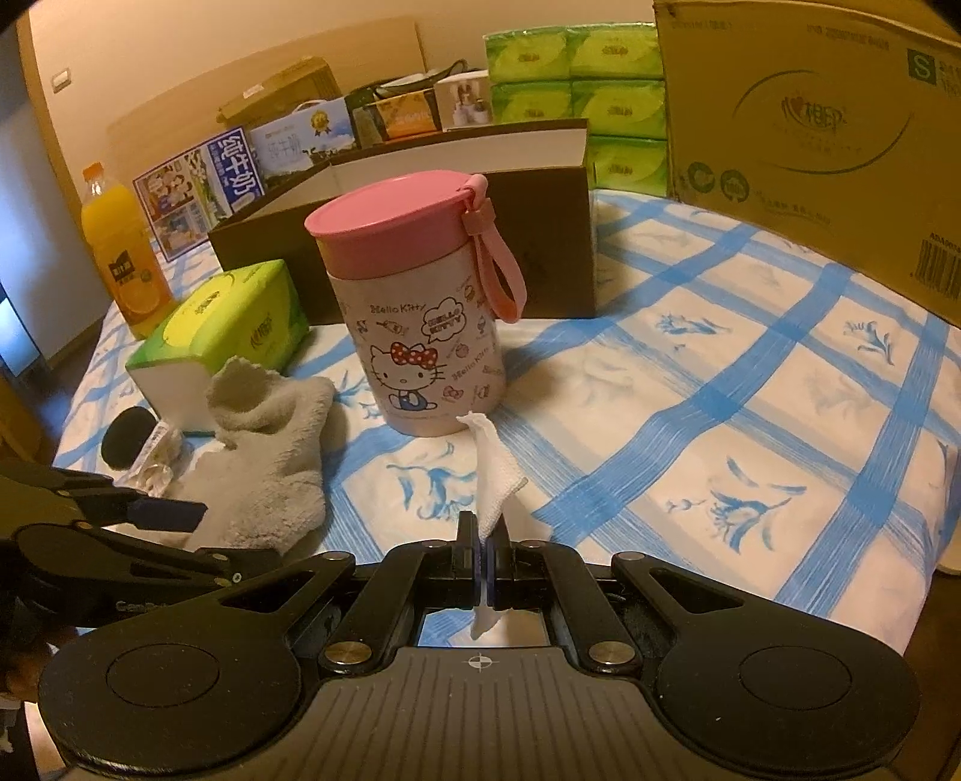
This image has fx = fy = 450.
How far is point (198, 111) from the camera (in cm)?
113.0
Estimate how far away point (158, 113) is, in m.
1.05
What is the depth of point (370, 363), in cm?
24.6
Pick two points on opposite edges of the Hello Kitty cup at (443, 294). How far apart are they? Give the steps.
Physical span ≈ 9.6 cm
Edges: (350, 333), (517, 265)
Apparent span = sqrt((517 - 350)^2 + (333 - 265)^2) = 180 px
